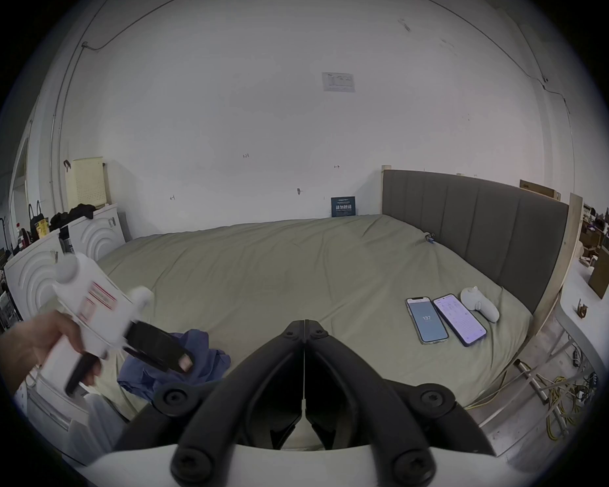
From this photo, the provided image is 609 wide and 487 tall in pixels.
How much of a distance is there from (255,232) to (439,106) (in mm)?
1792

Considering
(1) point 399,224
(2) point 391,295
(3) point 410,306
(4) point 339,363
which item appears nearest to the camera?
(4) point 339,363

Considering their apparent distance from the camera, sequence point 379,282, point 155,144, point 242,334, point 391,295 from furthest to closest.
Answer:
point 155,144
point 379,282
point 391,295
point 242,334

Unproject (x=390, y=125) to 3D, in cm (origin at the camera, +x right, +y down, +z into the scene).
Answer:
(63.4, -87.0, 110.1)

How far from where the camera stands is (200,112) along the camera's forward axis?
0.985 metres

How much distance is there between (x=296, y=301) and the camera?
467 mm

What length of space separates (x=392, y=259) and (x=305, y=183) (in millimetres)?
850

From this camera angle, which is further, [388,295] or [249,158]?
[249,158]

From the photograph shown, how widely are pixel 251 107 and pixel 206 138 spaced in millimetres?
379

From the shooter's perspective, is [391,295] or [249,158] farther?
[249,158]

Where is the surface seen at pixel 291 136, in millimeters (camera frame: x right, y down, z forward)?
(-87, -718, 1117)

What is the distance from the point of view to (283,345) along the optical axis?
0.079m

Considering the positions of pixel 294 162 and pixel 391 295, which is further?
pixel 294 162

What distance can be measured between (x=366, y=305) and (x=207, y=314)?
41.0cm

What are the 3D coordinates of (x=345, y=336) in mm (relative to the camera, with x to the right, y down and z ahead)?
(85, 194, 354)

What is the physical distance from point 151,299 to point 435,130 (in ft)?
6.697

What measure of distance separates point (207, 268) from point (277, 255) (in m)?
0.275

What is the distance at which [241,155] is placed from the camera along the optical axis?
3.739 ft

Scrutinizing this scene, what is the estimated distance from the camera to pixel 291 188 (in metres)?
1.250

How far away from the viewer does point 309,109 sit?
105.1 cm

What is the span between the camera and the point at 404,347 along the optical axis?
30.4 centimetres

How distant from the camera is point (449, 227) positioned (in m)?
0.577

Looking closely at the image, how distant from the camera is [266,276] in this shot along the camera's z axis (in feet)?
1.925
